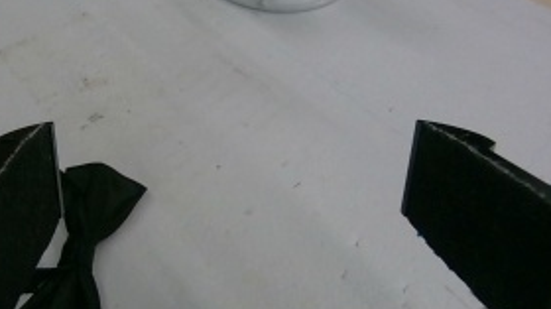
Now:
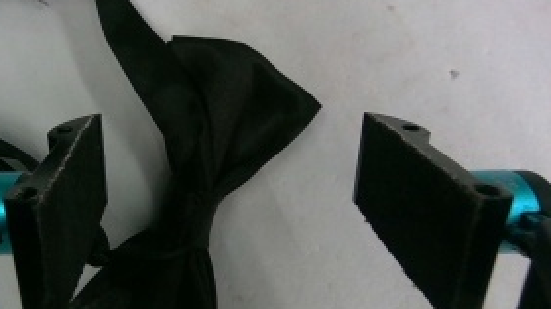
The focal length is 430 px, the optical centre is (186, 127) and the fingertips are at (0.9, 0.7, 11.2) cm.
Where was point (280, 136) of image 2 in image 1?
[125, 205]
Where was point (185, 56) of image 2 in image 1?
[72, 173]
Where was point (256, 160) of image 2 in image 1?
[115, 220]
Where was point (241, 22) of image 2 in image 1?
[104, 159]
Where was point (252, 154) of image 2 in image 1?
[112, 217]
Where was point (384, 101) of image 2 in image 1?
[184, 184]
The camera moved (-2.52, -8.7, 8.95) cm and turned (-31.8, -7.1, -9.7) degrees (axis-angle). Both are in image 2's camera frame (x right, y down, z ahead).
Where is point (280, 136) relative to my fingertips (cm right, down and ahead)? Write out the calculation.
Same point in image 1: (125, 205)
Lens distortion: small
Corrected for the turn = (125, 205) rotated by (31.8, 7.1, 9.7) degrees = (186, -49)
Parallax in y = -49 - 136 = -185 px
Pixels from centre = -49 - 127 = -176 px
Depth = (focal length · move down - pixels from centre · move ahead) / parallax = (430 · (-8.7) - (-176) · 8.95) / (-185) = (-3741 - (-1575.2)) / (-185) = -2165.8 / (-185) = 11.7 cm
Right of the camera = (x - centre x) · depth / focal length = (280 - 186) · 11.7 / 430 = 2.6 cm
Down from the camera = (y - centre y) · depth / focal length = (136 - 127) · 11.7 / 430 = 0.2 cm
From the fingertips = (right, down, depth) - fingertips = (2.6, 0.2, 11.7) - (0.9, 0.7, 11.2) = (1.7, -0.5, 0.5) cm
Would the fingertips close on that exact spot? maybe
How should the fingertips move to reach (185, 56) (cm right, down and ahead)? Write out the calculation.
Same point in image 1: (72, 173)
Lens distortion: small
Corrected for the turn = (72, 173) rotated by (31.8, 7.1, 9.7) degrees = (134, -95)
Parallax in y = -95 - 56 = -151 px
Pixels from centre = -95 - 127 = -222 px
Depth = (focal length · move down - pixels from centre · move ahead) / parallax = (430 · (-8.7) - (-222) · 8.95) / (-151) = (-3741 - (-1986.9)) / (-151) = -1754.1 / (-151) = 11.6 cm
Right of the camera = (x - centre x) · depth / focal length = (185 - 186) · 11.6 / 430 = 0.0 cm
Down from the camera = (y - centre y) · depth / focal length = (56 - 127) · 11.6 / 430 = -1.9 cm
From the fingertips = (right, down, depth) - fingertips = (0.0, -1.9, 11.6) - (0.9, 0.7, 11.2) = (-0.9, -2.6, 0.4) cm
Would the fingertips close on that exact spot? no
